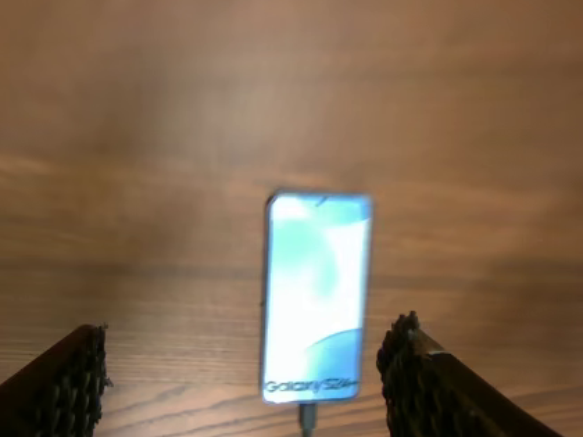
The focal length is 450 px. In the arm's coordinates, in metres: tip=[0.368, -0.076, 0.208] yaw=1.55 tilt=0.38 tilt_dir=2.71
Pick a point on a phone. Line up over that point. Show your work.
Phone: at (315, 293)
Spot straight below the gripper: (179, 202)
Gap right in the image ≈ 0.099 m
Gap up in the image ≈ -0.067 m
Image right, in the arm's axes = (cos(yaw), sin(yaw)) = (cos(1.55), sin(1.55)) = (0.021, 1.000)
Image up, in the arm's axes = (-sin(yaw), cos(yaw)) = (-1.000, 0.021)
Move = gap right × image right + gap up × image up = 0.099 × (0.021, 1.000) + (-0.067) × (-1.000, 0.021) = (0.069, 0.098) m
Target = tip + move = (0.368, -0.076) + (0.069, 0.098) = (0.437, 0.022) m
Distance to move = √(0.069² + 0.098²) = 0.120 m
Lined up already (within 0.02 m)? 0.120 ≥ 0.02, so no
